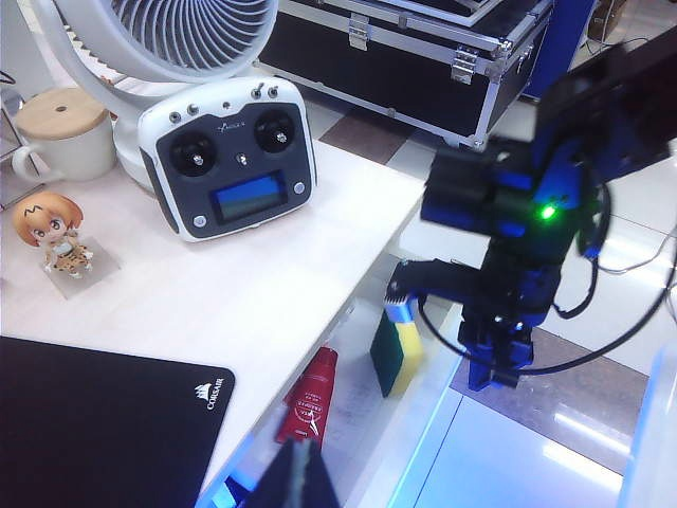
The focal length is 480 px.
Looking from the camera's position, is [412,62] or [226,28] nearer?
[226,28]

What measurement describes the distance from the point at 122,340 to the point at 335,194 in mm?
296

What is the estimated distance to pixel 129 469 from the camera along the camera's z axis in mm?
385

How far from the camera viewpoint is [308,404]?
22.52 inches

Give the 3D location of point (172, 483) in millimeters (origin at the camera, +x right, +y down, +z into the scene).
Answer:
(-137, 179, 379)

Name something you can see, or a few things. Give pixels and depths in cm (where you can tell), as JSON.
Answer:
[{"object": "mug", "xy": [62, 131], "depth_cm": 55.5}, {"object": "cleaning sponge", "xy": [396, 344]}, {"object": "red tube", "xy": [309, 398], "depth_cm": 57.6}, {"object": "drawer", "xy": [430, 413], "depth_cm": 46.0}, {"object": "black flight case", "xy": [422, 54], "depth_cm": 167.4}, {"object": "remote controller", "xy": [234, 158], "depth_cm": 50.1}]

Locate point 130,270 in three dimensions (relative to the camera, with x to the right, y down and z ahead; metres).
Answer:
(-0.236, 0.016, 0.524)

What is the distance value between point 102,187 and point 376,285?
38.0 centimetres

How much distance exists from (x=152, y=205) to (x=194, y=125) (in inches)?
6.59

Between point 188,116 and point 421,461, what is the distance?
978mm

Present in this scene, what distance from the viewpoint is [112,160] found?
2.052 feet

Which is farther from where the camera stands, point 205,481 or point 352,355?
point 352,355

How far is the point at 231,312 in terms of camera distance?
490 mm

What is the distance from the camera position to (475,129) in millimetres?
1749

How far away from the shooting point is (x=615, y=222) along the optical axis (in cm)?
170.6

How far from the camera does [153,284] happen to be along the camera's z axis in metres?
0.512

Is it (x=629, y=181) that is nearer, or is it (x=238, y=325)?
(x=238, y=325)

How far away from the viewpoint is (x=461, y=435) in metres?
1.186
